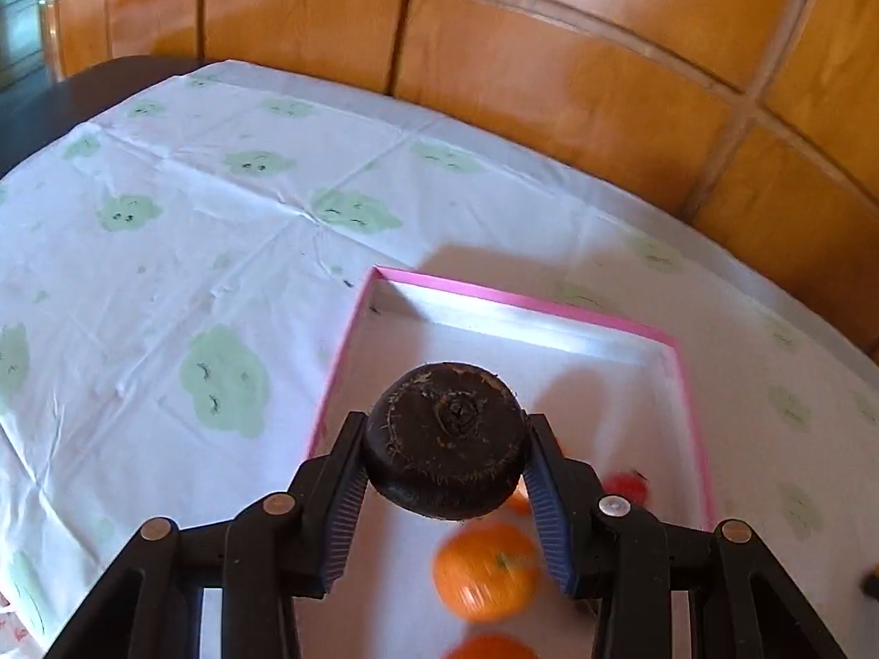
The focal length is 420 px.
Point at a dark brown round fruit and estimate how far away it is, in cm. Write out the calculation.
Position in the image: (446, 437)
Edge pixels: (368, 414), (525, 466)
Span in pixels = √((525 - 368)² + (466 - 414)²) = 165 px
Actual span ≈ 4.0 cm
Distance = focal length · actual span / span in pixels = 420 · 4.0 / 165 = 10.2 cm
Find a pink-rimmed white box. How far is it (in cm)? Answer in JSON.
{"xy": [517, 301], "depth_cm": 22.6}
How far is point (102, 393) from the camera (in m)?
0.17
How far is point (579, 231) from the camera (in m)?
0.34
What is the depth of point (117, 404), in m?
0.17
